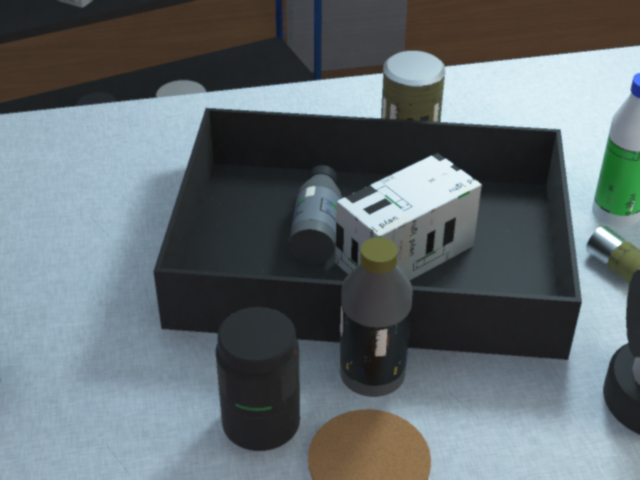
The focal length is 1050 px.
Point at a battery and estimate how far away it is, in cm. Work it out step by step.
Position in the image: (614, 252)
Opposite edges: (605, 265), (624, 239)
Span in the image = sqrt((624 - 605)**2 + (265 - 239)**2) = 32 px
True span ~ 3.1 cm
Depth = focal length * true span / span in the image = 1050 * 3.1 / 32 = 101.7 cm
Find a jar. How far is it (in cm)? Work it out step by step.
Position in the image: (258, 378)
Opposite edges: (254, 307), (262, 450)
Span in the image = sqrt((262 - 254)**2 + (450 - 307)**2) = 143 px
True span ~ 12.3 cm
Depth = focal length * true span / span in the image = 1050 * 12.3 / 143 = 90.3 cm
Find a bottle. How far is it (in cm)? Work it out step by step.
Position in the image: (315, 217)
Opposite edges: (295, 211), (335, 217)
Span in the image = sqrt((335 - 295)**2 + (217 - 211)**2) = 40 px
True span ~ 4.0 cm
Depth = focal length * true span / span in the image = 1050 * 4.0 / 40 = 105.0 cm
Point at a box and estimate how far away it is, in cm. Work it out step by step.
Position in the image: (411, 216)
Opposite edges: (335, 258), (480, 189)
Span in the image = sqrt((480 - 335)**2 + (258 - 189)**2) = 161 px
True span ~ 15.7 cm
Depth = focal length * true span / span in the image = 1050 * 15.7 / 161 = 102.4 cm
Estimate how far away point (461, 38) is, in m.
2.824
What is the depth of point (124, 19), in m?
2.893
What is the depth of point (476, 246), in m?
1.080
